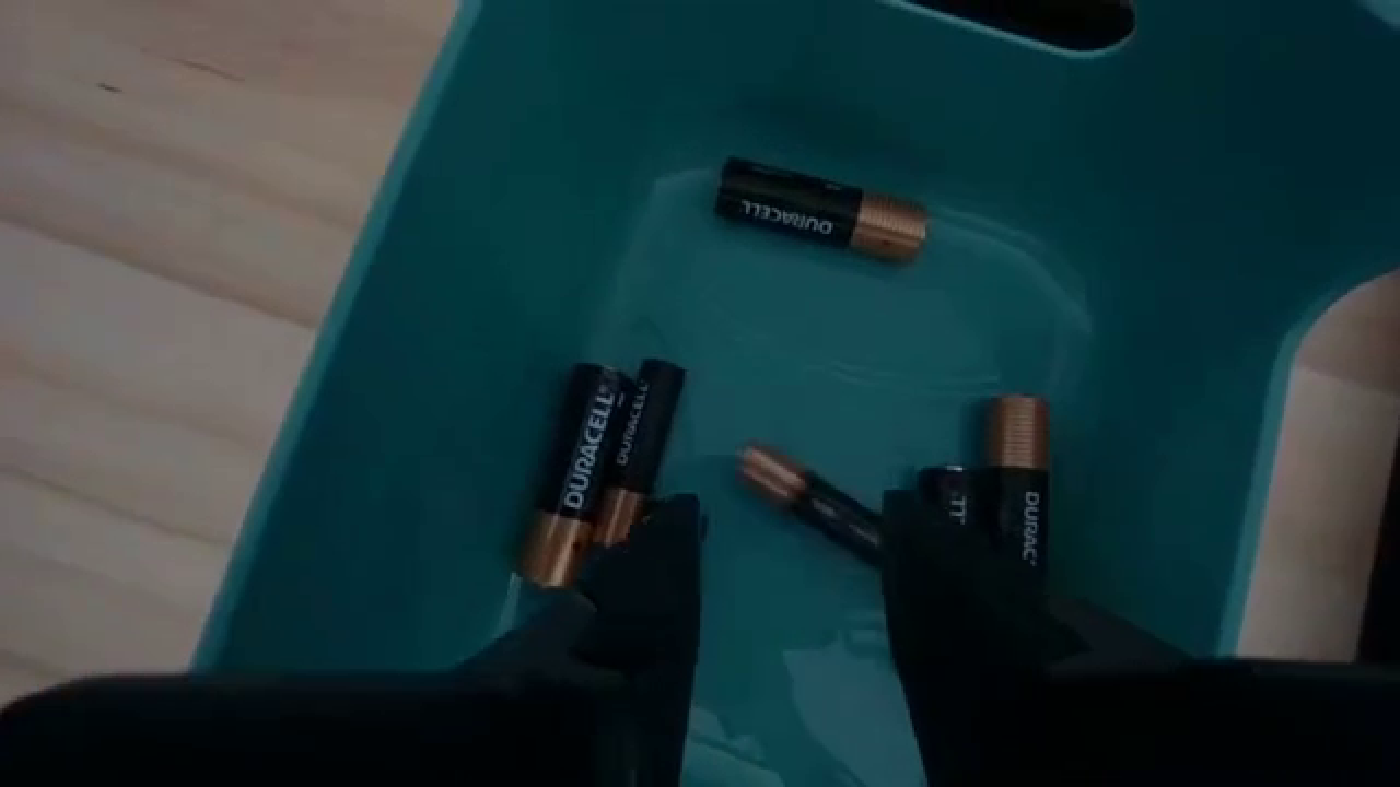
I'd like to know the width of the AA battery at <795, 204>. Use centimetres.
1.3 centimeters
how long the AA battery at <795, 204> in real life
Use centimetres.
4.8 centimeters
Looking at this photo, what's the depth of the teal bin? Use centimetres.
13.7 centimeters
